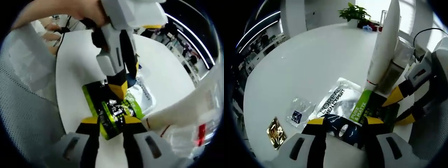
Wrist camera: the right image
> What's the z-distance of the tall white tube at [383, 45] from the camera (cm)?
7 cm
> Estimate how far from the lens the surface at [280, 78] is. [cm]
19 cm
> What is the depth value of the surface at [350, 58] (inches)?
9 in
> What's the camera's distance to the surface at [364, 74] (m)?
0.19 m
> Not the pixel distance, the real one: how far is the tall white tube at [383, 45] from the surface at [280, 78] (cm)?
29 cm
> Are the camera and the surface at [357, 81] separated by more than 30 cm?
no
